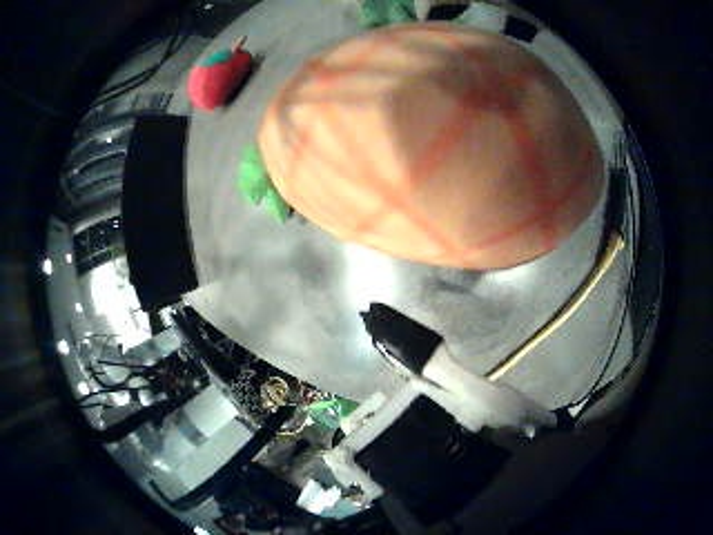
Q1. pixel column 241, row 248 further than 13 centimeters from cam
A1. Yes.

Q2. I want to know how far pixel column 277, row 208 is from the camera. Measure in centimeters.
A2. The depth is 10.1 centimeters.

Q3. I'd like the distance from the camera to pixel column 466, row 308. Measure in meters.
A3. Somewhere near 0.095 meters.

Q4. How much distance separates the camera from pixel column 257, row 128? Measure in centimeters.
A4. It's about 11.6 centimeters away.

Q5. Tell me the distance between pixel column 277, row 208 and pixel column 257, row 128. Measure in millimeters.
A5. approx 103 millimeters

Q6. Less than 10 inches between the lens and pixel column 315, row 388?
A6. No.

